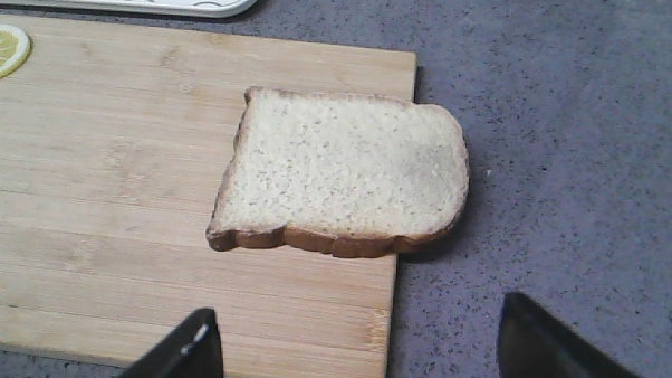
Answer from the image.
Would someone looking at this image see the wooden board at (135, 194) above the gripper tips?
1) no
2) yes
2

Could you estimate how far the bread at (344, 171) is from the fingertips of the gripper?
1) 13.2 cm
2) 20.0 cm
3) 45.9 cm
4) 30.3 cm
2

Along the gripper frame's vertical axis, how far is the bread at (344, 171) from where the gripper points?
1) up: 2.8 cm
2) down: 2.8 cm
2

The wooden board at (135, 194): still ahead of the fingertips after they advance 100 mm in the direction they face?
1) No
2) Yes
2

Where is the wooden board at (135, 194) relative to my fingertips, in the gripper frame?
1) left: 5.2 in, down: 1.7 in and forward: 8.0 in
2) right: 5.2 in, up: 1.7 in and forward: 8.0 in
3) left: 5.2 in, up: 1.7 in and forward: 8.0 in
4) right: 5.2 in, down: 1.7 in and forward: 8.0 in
1

